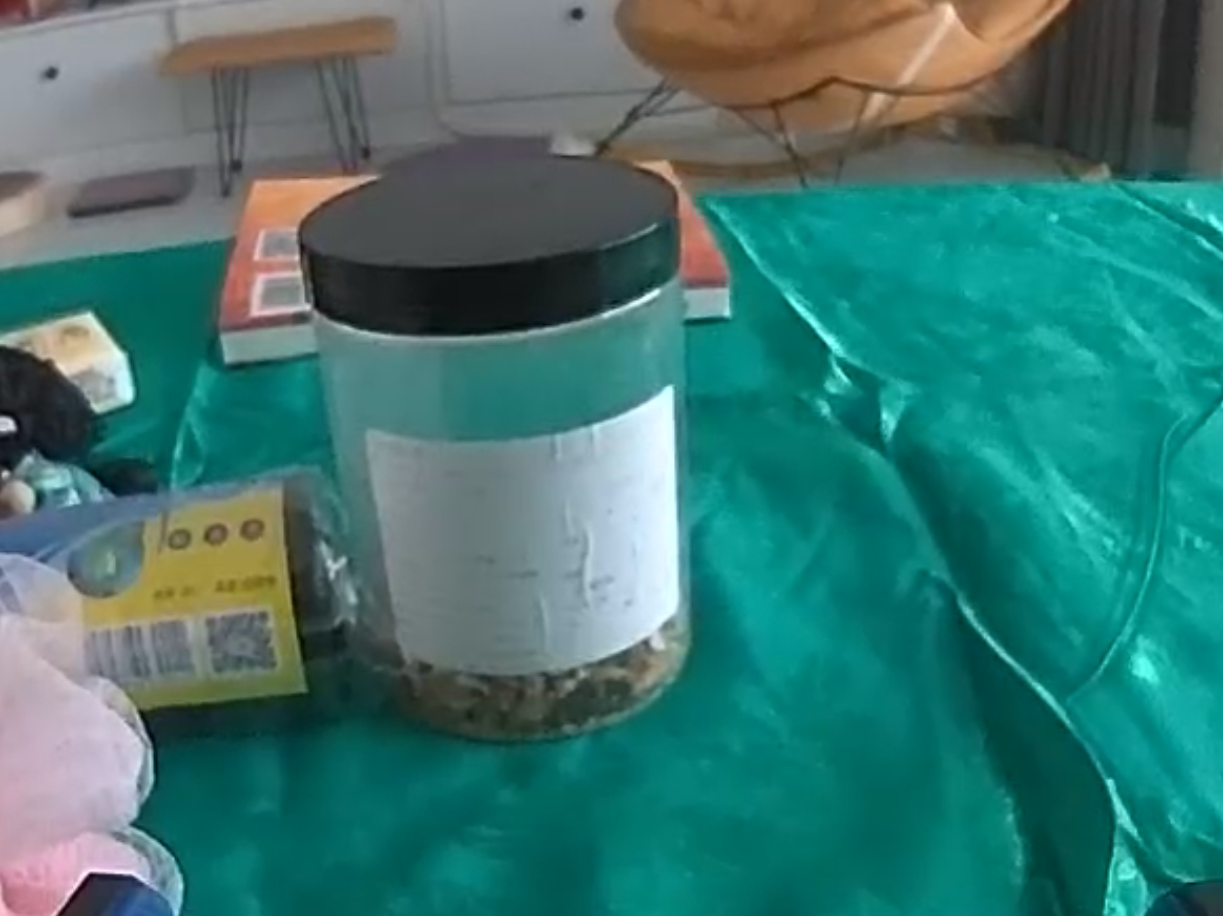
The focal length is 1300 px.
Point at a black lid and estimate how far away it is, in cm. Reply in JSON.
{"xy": [457, 238], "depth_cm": 25.3}
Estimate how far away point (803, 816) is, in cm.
27.1
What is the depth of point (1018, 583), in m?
0.341
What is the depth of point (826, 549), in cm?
36.2
